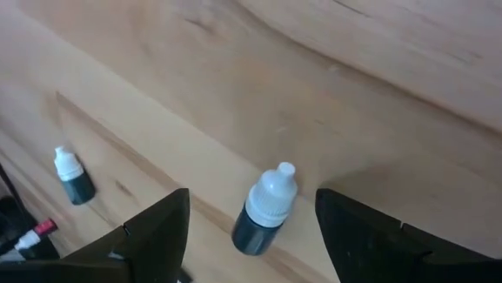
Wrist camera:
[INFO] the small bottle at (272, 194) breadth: 0.017 metres
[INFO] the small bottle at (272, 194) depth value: 0.106 metres
